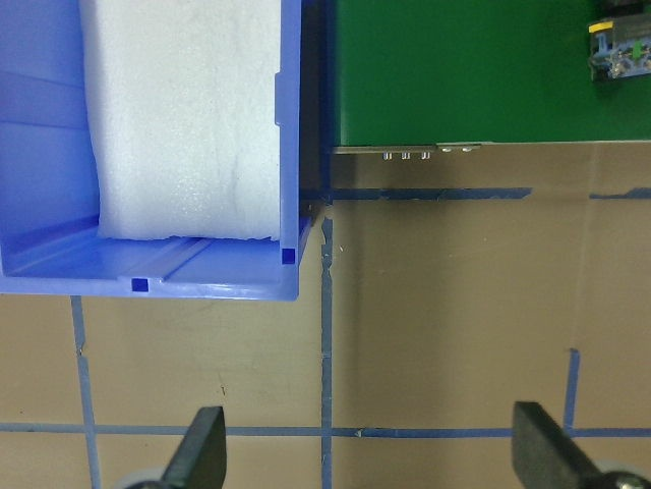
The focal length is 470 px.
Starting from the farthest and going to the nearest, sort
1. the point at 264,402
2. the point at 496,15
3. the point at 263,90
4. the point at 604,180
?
the point at 264,402, the point at 604,180, the point at 263,90, the point at 496,15

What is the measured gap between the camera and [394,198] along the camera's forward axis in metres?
0.427

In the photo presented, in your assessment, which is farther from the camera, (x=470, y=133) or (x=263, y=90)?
(x=263, y=90)

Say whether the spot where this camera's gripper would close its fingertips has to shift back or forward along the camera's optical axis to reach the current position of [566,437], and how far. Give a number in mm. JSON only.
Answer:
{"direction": "back", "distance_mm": 39}

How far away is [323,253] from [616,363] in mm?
304

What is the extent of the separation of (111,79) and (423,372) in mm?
379

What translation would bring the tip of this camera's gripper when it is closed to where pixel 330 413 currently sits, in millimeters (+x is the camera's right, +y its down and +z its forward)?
(-11, 109, 310)

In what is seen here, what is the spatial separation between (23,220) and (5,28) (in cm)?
12.5

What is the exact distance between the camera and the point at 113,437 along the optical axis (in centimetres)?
48.0

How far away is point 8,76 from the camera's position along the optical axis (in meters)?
0.306

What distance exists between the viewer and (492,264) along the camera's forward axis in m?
0.438

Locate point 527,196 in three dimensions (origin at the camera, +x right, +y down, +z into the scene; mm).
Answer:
(179, -45, 425)

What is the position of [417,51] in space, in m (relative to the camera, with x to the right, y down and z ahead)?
(0.062, -0.136, 0.330)

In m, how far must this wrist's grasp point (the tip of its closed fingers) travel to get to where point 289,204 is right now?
0.160

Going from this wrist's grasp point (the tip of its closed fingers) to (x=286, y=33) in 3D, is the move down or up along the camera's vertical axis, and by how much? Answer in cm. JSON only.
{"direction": "up", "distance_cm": 17.9}

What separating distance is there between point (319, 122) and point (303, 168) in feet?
0.139

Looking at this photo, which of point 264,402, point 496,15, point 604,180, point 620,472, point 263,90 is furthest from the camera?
point 264,402

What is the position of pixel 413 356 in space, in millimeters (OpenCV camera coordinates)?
(83, 106, 457)

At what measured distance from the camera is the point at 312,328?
453 mm

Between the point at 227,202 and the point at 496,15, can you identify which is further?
the point at 227,202

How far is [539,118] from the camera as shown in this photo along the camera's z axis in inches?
13.32

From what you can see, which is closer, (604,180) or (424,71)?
(424,71)

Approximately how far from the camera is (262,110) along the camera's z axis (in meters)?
0.380

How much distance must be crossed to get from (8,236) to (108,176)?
102 millimetres

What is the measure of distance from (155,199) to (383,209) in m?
0.199

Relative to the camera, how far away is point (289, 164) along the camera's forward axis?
0.934 feet

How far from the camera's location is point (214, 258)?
13.98 inches
